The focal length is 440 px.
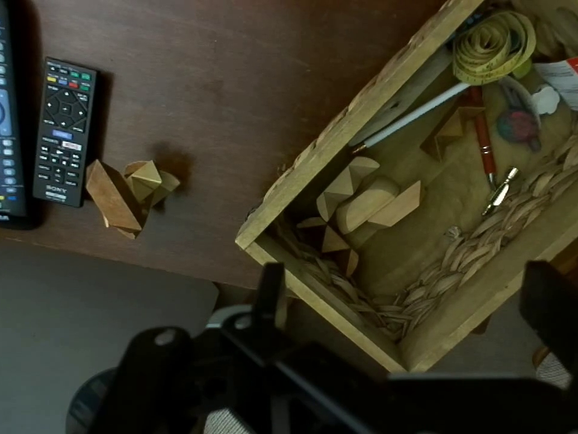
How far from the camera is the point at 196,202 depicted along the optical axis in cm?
45.6

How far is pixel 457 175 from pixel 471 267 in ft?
0.31

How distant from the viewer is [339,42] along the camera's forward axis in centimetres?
40.5

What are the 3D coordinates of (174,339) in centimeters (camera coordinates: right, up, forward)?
(-2.7, -2.9, 10.8)

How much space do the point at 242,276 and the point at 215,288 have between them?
56.0 centimetres

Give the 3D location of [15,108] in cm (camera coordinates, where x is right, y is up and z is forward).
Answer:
(-24.0, 9.6, 40.9)

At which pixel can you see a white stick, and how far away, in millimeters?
(416, 114), 395 millimeters

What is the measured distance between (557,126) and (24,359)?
24.34 inches

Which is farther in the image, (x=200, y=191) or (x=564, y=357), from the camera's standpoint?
(x=200, y=191)

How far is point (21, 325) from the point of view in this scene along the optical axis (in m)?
0.55

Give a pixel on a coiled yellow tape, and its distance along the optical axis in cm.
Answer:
(495, 48), 35.5 cm

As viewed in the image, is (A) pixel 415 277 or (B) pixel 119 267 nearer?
(A) pixel 415 277

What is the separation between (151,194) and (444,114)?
286mm

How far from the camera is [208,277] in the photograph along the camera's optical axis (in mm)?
481

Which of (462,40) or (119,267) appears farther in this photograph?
(119,267)

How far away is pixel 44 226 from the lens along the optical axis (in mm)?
465

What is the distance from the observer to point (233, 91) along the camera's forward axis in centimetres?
42.3

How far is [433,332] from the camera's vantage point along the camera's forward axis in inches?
15.11

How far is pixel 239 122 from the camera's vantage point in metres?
0.43

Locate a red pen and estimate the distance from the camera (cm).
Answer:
(484, 141), 41.1 cm
